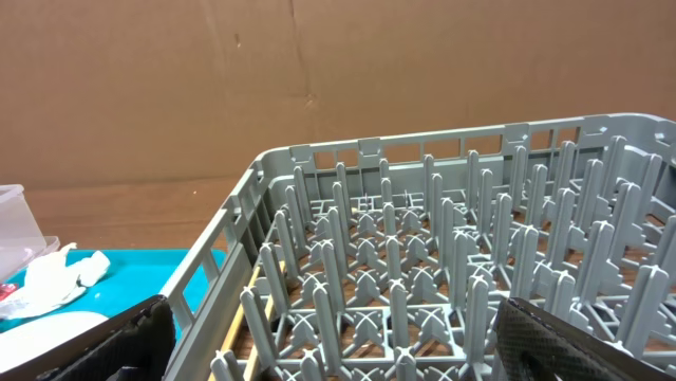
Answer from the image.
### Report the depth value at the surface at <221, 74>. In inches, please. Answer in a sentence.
The surface at <221, 74> appears at a camera distance of 23.1 inches.

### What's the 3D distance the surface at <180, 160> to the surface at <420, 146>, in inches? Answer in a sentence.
The distance separating the surface at <180, 160> and the surface at <420, 146> is roughly 18.8 inches.

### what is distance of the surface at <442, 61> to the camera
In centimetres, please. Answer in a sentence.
From where the picture was taken, the surface at <442, 61> is about 53.1 centimetres away.

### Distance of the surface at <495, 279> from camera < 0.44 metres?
yes

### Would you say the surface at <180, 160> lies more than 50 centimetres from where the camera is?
yes

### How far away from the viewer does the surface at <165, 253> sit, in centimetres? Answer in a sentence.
From where the picture was taken, the surface at <165, 253> is about 43.9 centimetres away.

